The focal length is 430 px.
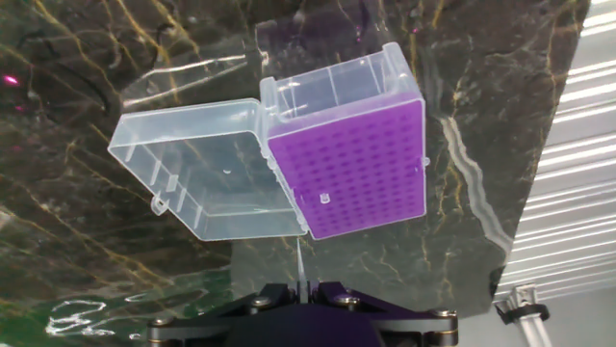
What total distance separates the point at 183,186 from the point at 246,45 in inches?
5.04

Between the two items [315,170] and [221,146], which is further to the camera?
[221,146]

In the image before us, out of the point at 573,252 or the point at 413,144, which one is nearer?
the point at 413,144

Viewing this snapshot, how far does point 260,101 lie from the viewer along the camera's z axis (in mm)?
257

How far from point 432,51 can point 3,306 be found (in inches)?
18.27

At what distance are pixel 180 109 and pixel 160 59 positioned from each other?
3.0 cm

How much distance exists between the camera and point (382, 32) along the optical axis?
0.231m

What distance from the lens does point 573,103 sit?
12.00 inches

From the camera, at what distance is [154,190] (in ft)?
0.920

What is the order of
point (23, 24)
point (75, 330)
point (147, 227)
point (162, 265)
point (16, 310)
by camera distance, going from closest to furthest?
1. point (23, 24)
2. point (147, 227)
3. point (162, 265)
4. point (16, 310)
5. point (75, 330)

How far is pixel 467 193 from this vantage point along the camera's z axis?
0.385 meters

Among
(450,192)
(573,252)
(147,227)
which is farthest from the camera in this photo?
(573,252)

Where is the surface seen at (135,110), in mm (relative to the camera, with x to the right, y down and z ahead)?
(-101, -34, 250)

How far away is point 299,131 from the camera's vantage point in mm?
217

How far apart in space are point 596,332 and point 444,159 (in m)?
0.587

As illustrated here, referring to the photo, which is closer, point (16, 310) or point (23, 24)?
point (23, 24)

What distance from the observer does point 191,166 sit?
29.6cm

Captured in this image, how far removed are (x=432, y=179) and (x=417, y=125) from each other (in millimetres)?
143

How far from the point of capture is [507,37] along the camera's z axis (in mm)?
247

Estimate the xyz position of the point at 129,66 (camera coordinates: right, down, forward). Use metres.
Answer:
(-0.094, -0.053, 0.226)

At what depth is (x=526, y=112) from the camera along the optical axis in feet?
0.997

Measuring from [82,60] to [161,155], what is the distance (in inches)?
3.14

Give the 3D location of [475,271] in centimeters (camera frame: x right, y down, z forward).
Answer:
(20.8, 12.8, 54.9)
